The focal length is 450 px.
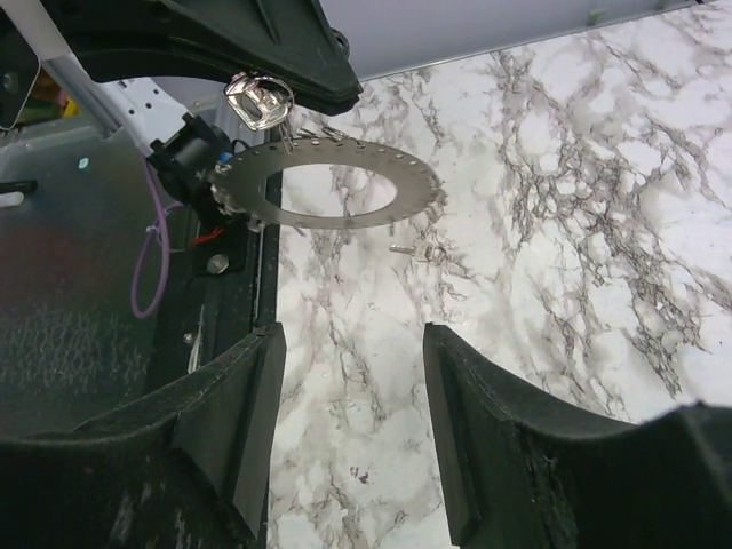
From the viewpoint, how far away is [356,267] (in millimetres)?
536

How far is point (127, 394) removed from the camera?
1.668 ft

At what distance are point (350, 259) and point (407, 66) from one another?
0.41 metres

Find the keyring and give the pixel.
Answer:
(254,192)

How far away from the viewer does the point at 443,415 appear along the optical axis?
11.3cm

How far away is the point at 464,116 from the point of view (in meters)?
0.63

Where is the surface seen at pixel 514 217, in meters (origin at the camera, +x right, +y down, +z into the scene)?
(0.169, -0.070, 0.524)

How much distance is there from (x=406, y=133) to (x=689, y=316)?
0.41 m

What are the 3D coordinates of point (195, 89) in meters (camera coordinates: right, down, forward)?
(-0.306, -0.329, 0.779)

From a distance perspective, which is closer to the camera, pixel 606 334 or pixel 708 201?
pixel 606 334

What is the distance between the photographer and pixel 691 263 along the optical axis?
1.479ft

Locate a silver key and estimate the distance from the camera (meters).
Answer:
(257, 102), 0.192 meters

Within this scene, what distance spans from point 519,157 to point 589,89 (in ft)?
0.51

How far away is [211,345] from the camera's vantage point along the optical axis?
1.707 feet

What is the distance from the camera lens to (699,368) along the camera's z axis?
0.40 m

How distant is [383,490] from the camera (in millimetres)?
403

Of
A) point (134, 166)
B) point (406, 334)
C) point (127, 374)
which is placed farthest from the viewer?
point (134, 166)

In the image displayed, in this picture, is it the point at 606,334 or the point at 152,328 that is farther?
the point at 152,328

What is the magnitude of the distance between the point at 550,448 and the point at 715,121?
2.183 ft
